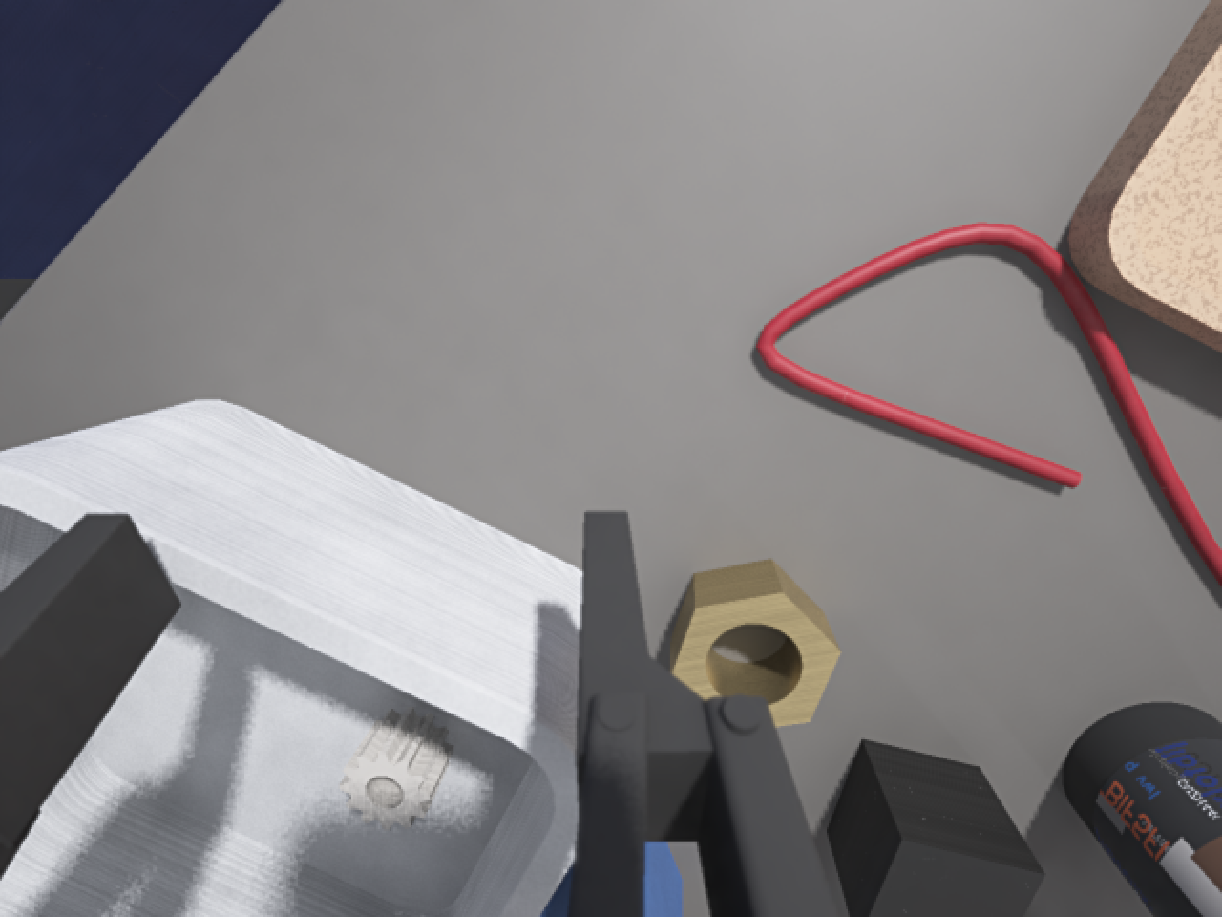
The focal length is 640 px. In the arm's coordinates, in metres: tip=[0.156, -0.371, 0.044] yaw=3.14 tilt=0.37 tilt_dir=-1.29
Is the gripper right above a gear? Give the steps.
Gear: at (401, 759)
Spot straight below the gripper: (477, 461)
Gap right in the image ≈ -0.020 m
Gap up in the image ≈ -0.082 m
Image right, in the arm's axes = (cos(yaw), sin(yaw)) = (cos(3.14), sin(3.14)) = (-1.000, 0.002)
Image up, in the arm's axes = (-sin(yaw), cos(yaw)) = (-0.002, -1.000)
Move = gap right × image right + gap up × image up = -0.020 × (-1.000, 0.002) + (-0.082) × (-0.002, -1.000) = (0.020, 0.082) m
New position = tip + move = (0.156, -0.371) + (0.020, 0.082) = (0.176, -0.289) m
Length of the move = √(0.020² + 0.082²) = 0.084 m
Lined up (within 0.02 m)? 0.084 ≥ 0.02, so no
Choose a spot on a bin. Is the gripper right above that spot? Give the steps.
Bin: at (285, 717)
Spot straight below the gripper: (477, 461)
Gap right in the image ≈ -0.068 m
Gap up in the image ≈ -0.087 m
Image right, in the arm's axes = (cos(yaw), sin(yaw)) = (cos(3.14), sin(3.14)) = (-1.000, 0.002)
Image up, in the arm's axes = (-sin(yaw), cos(yaw)) = (-0.002, -1.000)
Move = gap right × image right + gap up × image up = -0.068 × (-1.000, 0.002) + (-0.087) × (-0.002, -1.000) = (0.068, 0.087) m
New position = tip + move = (0.156, -0.371) + (0.068, 0.087) = (0.224, -0.284) m
Length of the move = √(0.068² + 0.087²) = 0.110 m
Lined up (within 0.02 m)? 0.110 ≥ 0.02, so no
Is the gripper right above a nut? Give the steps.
Nut: at (764, 604)
Spot straight below the gripper: (477, 461)
Gap right in the image ≈ 0.079 m
Gap up in the image ≈ -0.029 m
Image right, in the arm's axes = (cos(yaw), sin(yaw)) = (cos(3.14), sin(3.14)) = (-1.000, 0.002)
Image up, in the arm's axes = (-sin(yaw), cos(yaw)) = (-0.002, -1.000)
Move = gap right × image right + gap up × image up = 0.079 × (-1.000, 0.002) + (-0.029) × (-0.002, -1.000) = (-0.079, 0.029) m
New position = tip + move = (0.156, -0.371) + (-0.079, 0.029) = (0.077, -0.342) m
Length of the move = √((-0.079)² + 0.029²) = 0.084 m
Lined up (within 0.02 m)? 0.084 ≥ 0.02, so no
